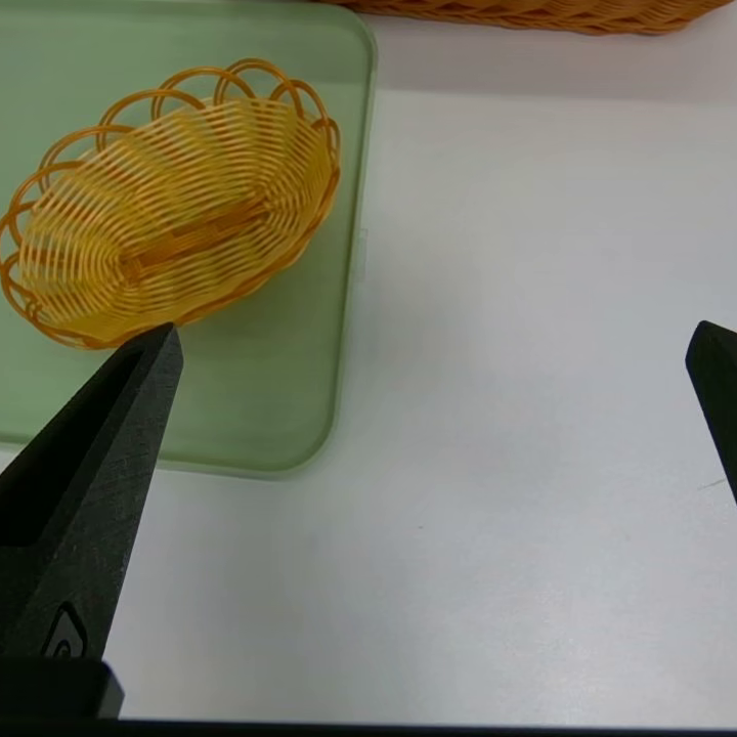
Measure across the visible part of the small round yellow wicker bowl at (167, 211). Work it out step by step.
Physical span ≈ 18.2 cm
Opposite edges: (2, 288), (334, 122)
Span in the image = √((334 − 2)² + (288 − 122)²) = 371 px
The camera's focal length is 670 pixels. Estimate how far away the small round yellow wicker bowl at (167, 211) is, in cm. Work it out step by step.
Distance from the camera = focal length × physical span / span in the image = 670 × 18.2 / 371 = 32.9 cm
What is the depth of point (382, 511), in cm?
34.7
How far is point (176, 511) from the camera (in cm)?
35.6
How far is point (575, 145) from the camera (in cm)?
37.0
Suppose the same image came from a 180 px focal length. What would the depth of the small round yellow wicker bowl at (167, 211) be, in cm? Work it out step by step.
Distance from the camera = focal length × physical span / span in the image = 180 × 18.2 / 371 = 8.8 cm
